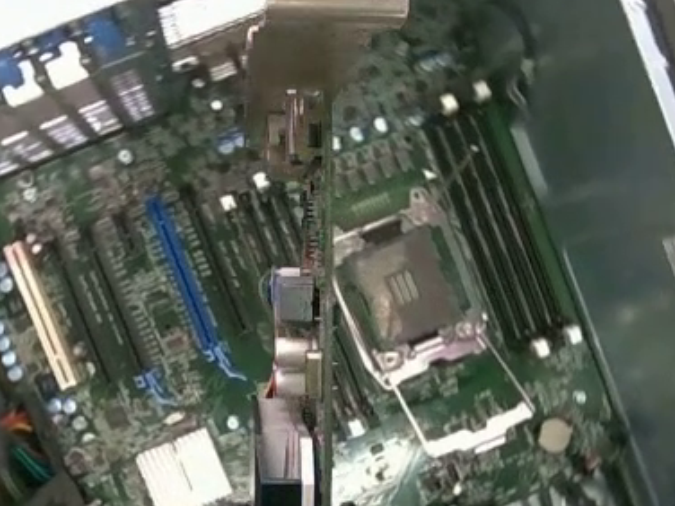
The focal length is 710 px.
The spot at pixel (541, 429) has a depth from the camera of 42.2 cm.
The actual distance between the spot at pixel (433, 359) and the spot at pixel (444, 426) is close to 4.2 cm.
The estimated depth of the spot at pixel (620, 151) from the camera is 32.8 cm.
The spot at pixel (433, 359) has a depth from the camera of 40.9 cm.
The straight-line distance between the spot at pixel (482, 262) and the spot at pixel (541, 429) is 10.4 cm.
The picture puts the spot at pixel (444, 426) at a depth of 41.7 cm.
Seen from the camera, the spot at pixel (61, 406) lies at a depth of 38.1 cm.
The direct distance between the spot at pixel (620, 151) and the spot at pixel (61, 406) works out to 31.2 cm.
